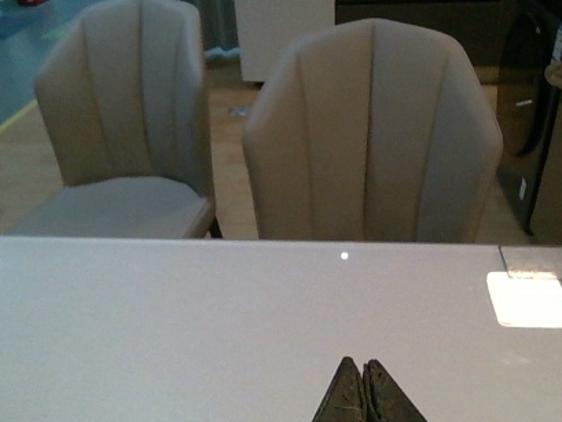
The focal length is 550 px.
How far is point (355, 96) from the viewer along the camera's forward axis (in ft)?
3.291

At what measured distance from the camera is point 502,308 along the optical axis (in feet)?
2.131

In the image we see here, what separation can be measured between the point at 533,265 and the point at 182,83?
0.832 m

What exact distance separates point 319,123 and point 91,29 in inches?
24.35

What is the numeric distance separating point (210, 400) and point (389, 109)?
641 mm

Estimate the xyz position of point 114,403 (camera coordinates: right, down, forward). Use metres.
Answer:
(-0.170, 0.198, 0.557)

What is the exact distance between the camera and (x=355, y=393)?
8.5cm

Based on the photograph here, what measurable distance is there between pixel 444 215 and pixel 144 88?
29.07 inches

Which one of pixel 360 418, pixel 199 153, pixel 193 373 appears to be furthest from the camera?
pixel 199 153

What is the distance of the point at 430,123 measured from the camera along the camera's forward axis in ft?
3.213

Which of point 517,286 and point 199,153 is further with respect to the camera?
point 199,153

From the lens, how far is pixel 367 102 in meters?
1.008

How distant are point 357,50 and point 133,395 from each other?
707 millimetres

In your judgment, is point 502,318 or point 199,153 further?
point 199,153

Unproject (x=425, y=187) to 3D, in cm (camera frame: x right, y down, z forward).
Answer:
(26.6, -4.2, 100.0)

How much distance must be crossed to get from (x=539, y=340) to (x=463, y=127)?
0.447 m

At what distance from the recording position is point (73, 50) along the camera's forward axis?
128.9 cm

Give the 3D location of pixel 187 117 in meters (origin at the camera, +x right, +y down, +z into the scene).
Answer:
(-0.207, -0.206, 1.257)

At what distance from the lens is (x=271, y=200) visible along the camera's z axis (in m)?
0.994

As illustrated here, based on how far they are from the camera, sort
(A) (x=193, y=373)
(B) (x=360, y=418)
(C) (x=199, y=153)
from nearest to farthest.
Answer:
(B) (x=360, y=418), (A) (x=193, y=373), (C) (x=199, y=153)

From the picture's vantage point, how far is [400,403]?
8.3cm

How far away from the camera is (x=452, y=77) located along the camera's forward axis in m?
0.961

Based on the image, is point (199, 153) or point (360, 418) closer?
point (360, 418)
